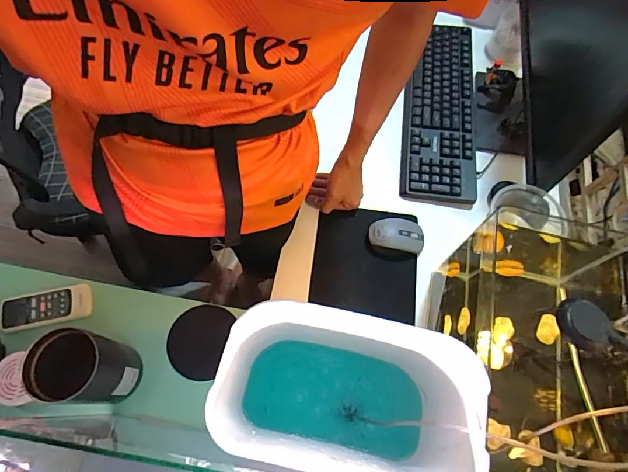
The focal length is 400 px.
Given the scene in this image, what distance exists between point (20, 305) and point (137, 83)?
47.6 centimetres

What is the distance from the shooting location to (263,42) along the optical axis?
341mm

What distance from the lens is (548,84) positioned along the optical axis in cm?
70.0

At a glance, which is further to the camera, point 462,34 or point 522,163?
point 462,34

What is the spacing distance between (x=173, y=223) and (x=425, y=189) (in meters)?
0.45

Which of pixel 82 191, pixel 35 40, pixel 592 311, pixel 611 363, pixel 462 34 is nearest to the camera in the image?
pixel 35 40

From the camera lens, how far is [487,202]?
75.9cm

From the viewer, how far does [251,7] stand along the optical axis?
0.30 m

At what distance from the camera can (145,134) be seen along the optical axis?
16.48 inches

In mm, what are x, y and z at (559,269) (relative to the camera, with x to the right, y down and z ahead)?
(372, 50, 613)

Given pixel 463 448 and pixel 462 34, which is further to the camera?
pixel 462 34

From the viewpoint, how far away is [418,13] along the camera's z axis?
466 mm

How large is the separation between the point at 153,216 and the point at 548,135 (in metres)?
0.62

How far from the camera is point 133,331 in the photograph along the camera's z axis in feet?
2.16

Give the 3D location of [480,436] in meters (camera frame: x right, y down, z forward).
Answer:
(0.157, 0.189, 0.382)

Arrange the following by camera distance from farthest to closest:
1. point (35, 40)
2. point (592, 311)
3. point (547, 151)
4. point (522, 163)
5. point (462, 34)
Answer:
point (462, 34) > point (522, 163) > point (547, 151) > point (592, 311) > point (35, 40)

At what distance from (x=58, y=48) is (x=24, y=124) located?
0.93 m

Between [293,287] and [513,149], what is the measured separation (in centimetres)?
54.3

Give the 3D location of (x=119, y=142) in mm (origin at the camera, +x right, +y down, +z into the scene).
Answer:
(-203, -98, 423)

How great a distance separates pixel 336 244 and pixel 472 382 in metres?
0.35

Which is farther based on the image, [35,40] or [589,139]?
[589,139]

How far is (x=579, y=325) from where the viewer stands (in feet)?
1.22

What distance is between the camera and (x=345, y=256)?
2.293ft
